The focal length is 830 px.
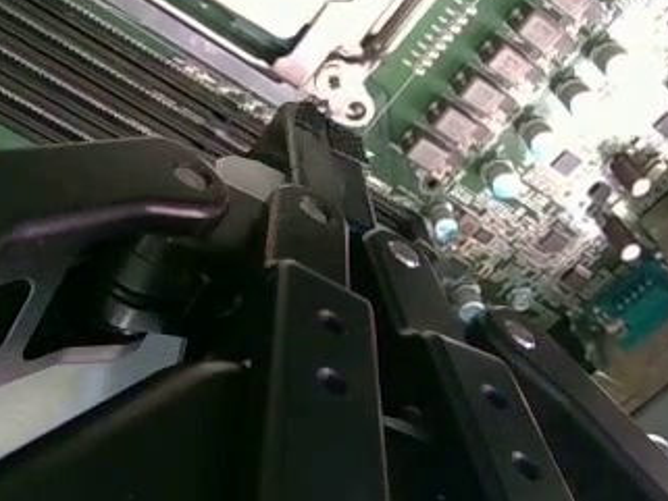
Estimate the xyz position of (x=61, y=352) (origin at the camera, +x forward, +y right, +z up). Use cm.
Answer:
(10.5, -3.5, -1.3)

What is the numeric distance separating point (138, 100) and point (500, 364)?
0.433 ft

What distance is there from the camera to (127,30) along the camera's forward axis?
0.195 metres

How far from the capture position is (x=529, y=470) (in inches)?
3.53

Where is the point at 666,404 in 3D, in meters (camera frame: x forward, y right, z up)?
(0.244, 0.092, -0.043)

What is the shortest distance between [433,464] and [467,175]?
14.9cm

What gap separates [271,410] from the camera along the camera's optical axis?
0.078 meters

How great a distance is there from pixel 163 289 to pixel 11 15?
113 mm

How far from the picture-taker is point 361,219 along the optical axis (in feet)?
0.446

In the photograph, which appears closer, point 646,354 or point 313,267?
point 313,267

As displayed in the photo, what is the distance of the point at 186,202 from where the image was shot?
0.108 m

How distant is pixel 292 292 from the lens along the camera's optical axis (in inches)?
3.83

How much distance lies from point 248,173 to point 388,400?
0.158 feet

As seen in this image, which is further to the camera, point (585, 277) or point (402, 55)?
point (585, 277)

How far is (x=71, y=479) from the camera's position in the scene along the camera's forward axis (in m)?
0.069

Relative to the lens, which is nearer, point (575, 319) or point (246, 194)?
point (246, 194)

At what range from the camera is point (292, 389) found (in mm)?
82

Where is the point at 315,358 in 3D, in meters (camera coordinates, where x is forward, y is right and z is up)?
(0.088, -0.002, -0.011)

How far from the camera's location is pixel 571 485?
0.358ft

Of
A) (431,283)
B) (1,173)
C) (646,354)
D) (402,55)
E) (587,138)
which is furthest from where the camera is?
(646,354)

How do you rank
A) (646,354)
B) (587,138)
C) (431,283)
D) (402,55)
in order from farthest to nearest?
(646,354), (587,138), (402,55), (431,283)

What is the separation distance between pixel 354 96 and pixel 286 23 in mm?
30

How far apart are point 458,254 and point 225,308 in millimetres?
146
